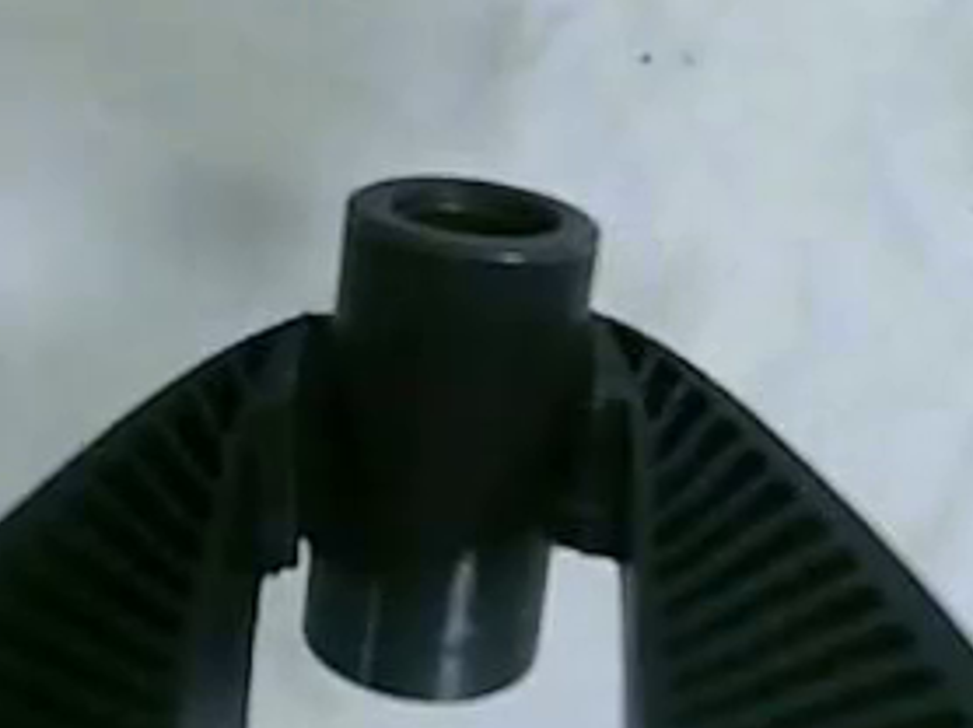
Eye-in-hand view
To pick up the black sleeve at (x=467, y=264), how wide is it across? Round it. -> 2 cm.
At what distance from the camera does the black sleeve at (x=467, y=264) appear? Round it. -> 12 cm.
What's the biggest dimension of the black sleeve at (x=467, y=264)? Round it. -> 4 cm.
